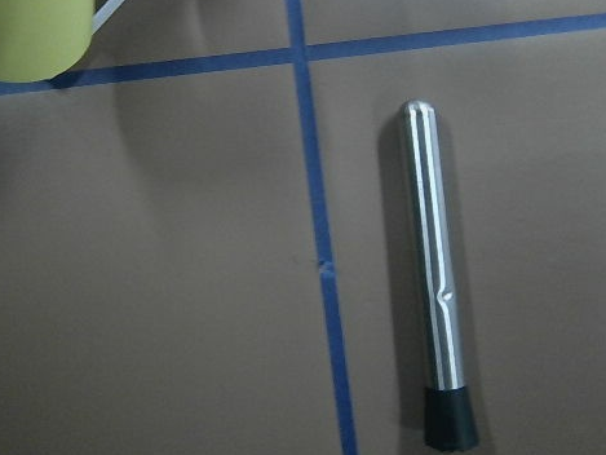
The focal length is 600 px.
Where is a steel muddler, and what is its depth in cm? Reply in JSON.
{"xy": [434, 287], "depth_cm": 35.7}
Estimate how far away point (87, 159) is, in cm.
36.4
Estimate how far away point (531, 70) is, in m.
0.379
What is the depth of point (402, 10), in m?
0.375
